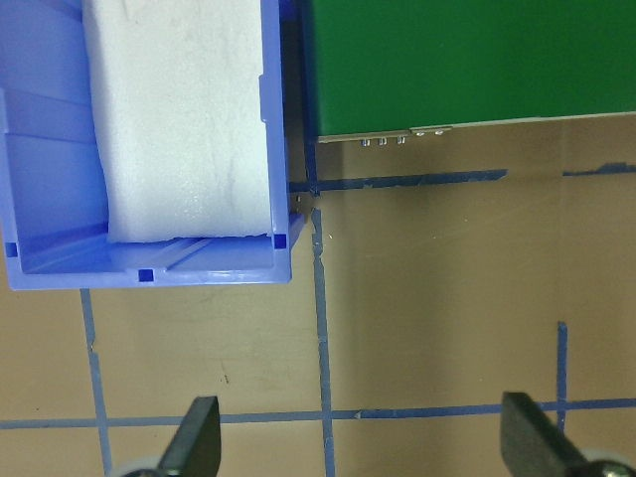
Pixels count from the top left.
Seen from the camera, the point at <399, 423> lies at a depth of 48.2 cm.
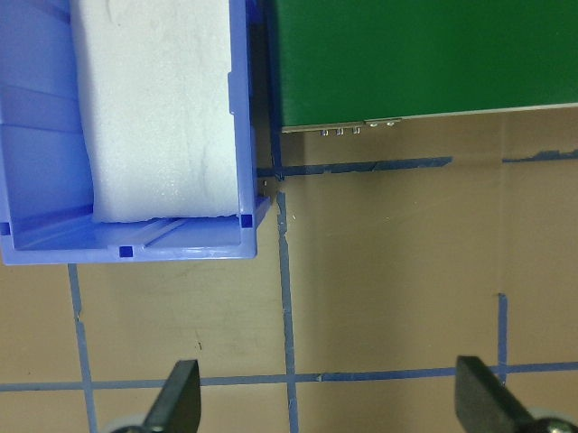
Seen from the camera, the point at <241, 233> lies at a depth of 31.9 cm.
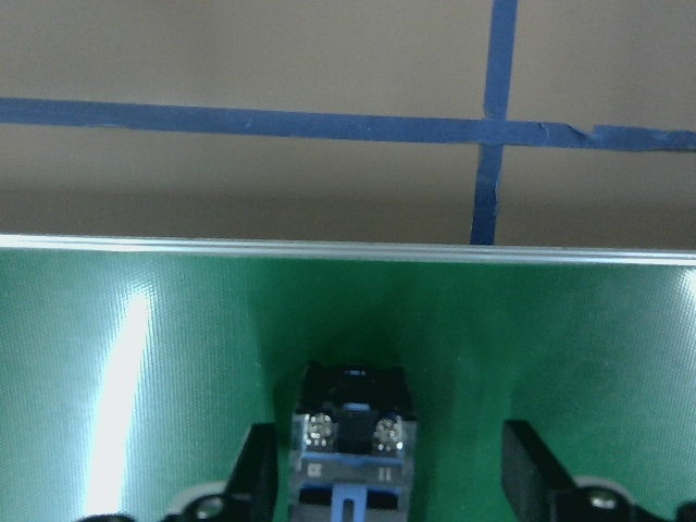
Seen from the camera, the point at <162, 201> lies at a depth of 21.1 cm.
